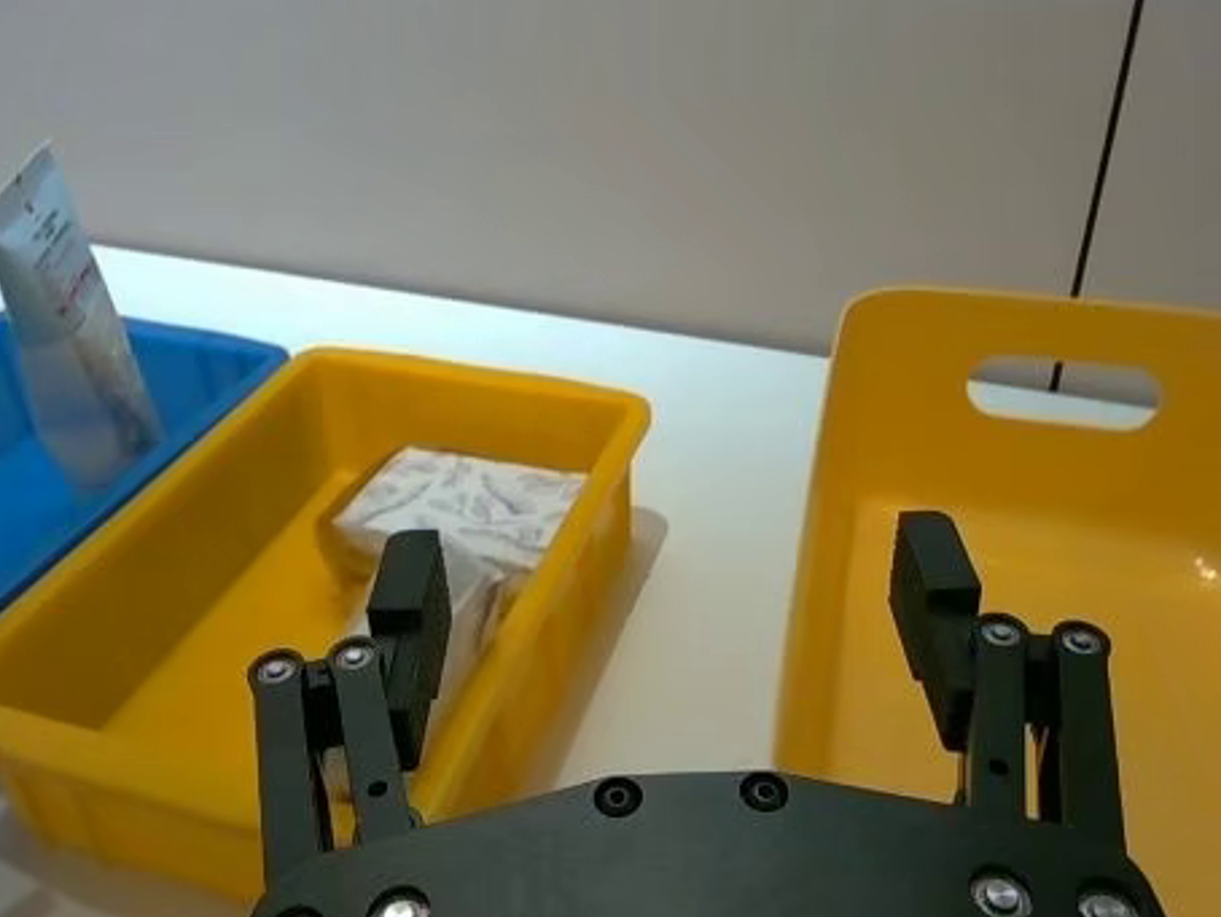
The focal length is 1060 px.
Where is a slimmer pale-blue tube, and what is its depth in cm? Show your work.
Pixel: (68, 318)
Edge pixels: (17, 341), (112, 303)
Span in the image = sqrt((112 - 17)^2 + (341 - 303)^2) = 102 px
Actual span ≈ 4.3 cm
Distance = focal length * actual span / span in the image = 1060 * 4.3 / 102 = 44.7 cm
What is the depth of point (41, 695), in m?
0.364
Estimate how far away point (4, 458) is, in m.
0.539
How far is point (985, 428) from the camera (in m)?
0.480
